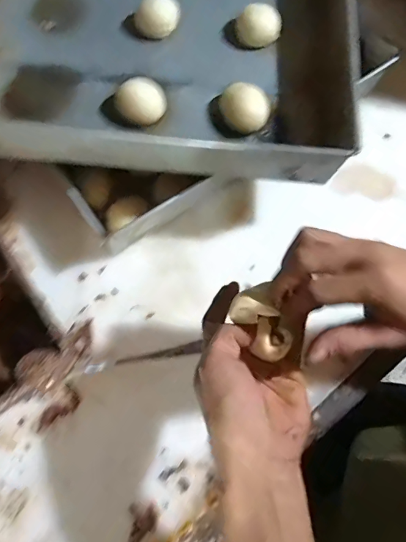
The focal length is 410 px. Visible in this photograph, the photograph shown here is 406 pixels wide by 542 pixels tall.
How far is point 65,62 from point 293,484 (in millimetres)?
474

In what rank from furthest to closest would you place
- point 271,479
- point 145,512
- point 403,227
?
point 403,227 > point 145,512 > point 271,479

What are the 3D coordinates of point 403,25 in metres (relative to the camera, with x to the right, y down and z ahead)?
(0.284, -0.349, 0.568)

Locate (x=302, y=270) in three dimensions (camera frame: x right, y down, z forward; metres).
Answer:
(0.066, -0.001, 0.282)

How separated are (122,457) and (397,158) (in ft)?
1.509

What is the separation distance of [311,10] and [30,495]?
0.643 meters

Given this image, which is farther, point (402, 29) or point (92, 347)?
point (402, 29)

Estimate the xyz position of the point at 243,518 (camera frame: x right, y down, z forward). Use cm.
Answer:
(2.4, 15.0, 27.5)

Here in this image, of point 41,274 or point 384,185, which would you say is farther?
point 384,185

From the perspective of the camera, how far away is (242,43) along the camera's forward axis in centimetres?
46.0

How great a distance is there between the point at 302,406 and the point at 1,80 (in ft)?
1.469

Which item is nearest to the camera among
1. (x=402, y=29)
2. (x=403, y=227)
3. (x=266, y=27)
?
(x=266, y=27)

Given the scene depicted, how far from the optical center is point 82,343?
0.438m

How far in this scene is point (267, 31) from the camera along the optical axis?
1.478 feet

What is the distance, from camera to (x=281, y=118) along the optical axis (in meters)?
0.442

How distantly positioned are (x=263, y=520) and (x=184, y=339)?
0.656ft

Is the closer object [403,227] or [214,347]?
[214,347]

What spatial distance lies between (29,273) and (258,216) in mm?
270

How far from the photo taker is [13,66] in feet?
1.435

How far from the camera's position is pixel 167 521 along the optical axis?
0.404m

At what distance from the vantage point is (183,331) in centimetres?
45.2

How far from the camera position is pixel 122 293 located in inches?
18.15

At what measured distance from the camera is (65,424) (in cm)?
41.6
